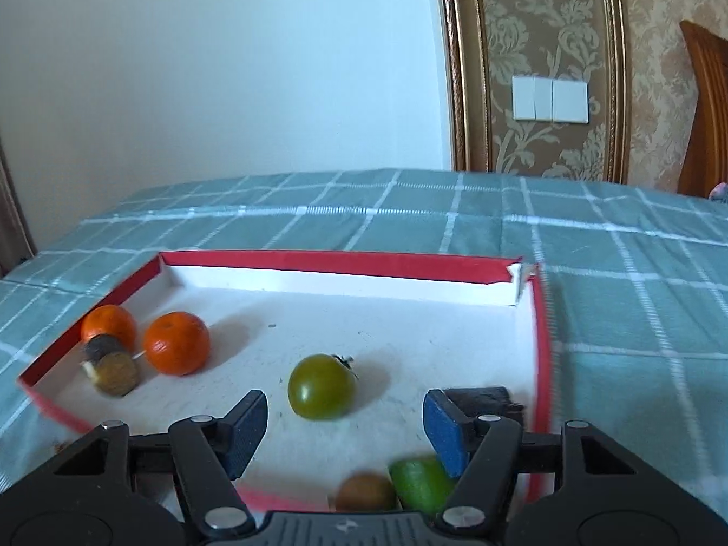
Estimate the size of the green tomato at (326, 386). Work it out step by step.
True size ≈ 3.4 cm
Edges: (288, 386), (355, 386)
Size in pixels = 355 − 288 = 67 px
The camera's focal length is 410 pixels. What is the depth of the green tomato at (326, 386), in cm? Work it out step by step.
Distance = focal length × true size ÷ size in pixels = 410 × 3.4 ÷ 67 = 20.8 cm
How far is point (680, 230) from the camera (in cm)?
34.8
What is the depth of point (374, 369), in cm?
23.9
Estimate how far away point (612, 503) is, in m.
0.052
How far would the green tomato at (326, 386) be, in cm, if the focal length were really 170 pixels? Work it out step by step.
Distance = focal length × true size ÷ size in pixels = 170 × 3.4 ÷ 67 = 8.6 cm
